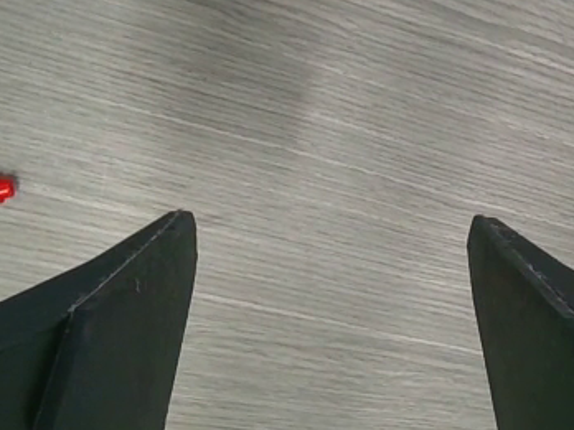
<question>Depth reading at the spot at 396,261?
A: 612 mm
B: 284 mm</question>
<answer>B: 284 mm</answer>
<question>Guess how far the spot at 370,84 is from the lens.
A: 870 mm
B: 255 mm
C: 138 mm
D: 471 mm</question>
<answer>B: 255 mm</answer>
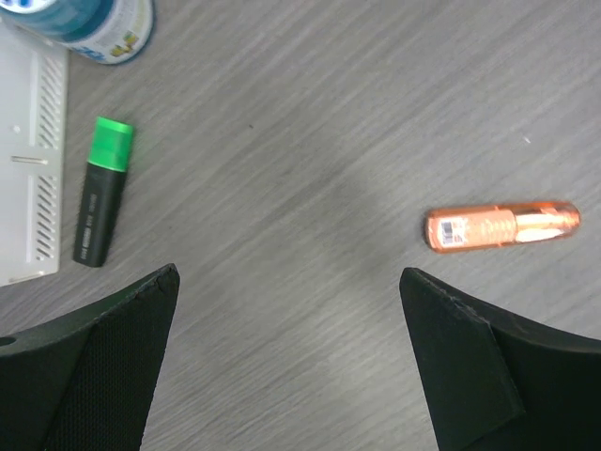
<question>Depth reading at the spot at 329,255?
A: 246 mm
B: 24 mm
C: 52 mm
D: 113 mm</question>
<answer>A: 246 mm</answer>
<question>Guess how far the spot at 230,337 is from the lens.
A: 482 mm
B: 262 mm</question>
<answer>B: 262 mm</answer>
